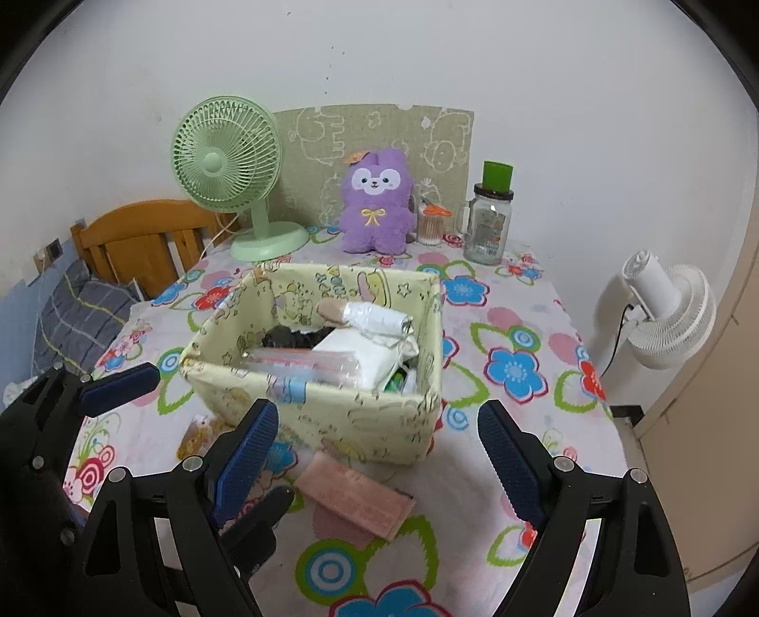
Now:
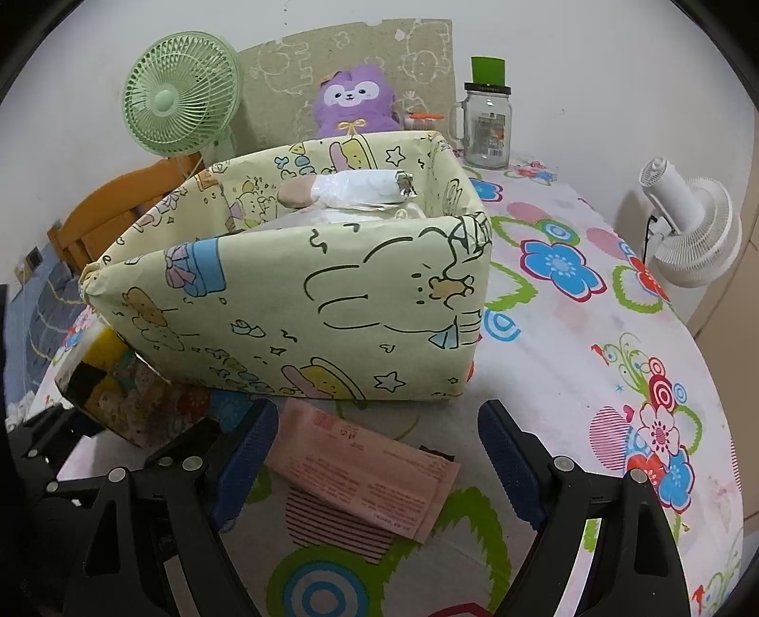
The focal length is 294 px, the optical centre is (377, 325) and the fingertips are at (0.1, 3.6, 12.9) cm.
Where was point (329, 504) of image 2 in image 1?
[339, 515]
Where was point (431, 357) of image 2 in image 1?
[406, 444]
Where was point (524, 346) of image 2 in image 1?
[470, 435]
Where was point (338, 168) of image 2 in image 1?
[363, 293]
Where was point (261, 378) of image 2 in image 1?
[305, 441]
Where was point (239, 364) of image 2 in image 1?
[294, 433]
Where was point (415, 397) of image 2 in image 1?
[395, 461]
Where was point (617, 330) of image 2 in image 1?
[545, 426]
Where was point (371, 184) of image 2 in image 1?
[384, 324]
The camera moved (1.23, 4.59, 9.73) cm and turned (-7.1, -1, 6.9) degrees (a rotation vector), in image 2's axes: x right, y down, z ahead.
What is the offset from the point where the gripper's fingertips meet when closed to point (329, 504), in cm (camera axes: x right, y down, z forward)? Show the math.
Match in image 1: (339, 515)
Lens distortion: too large to triangulate
Estimated depth ≈ 11.2 cm
Right of the camera ≈ -2.2 cm
Down from the camera ≈ 8.0 cm
Offset = (right, down, depth) − fingertips = (-2.2, 8.0, 11.2) − (0.1, 3.6, 12.9) = (-2.3, 4.4, -1.7) cm
Between the fingers? no
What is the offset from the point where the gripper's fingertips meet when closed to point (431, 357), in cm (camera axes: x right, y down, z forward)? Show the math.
Match in image 1: (406, 444)
Lens distortion: too large to triangulate
Estimated depth ≈ 11.0 cm
Right of the camera = (x − centre x) × depth ÷ focal length = (431 − 377) × 11.0 ÷ 294 = 2.0 cm
Down from the camera = (y − centre y) × depth ÷ focal length = (357 − 325) × 11.0 ÷ 294 = 1.2 cm
Offset = (right, down, depth) − fingertips = (2.0, 1.2, 11.0) − (0.1, 3.6, 12.9) = (1.9, -2.4, -1.9) cm
Between the fingers? no
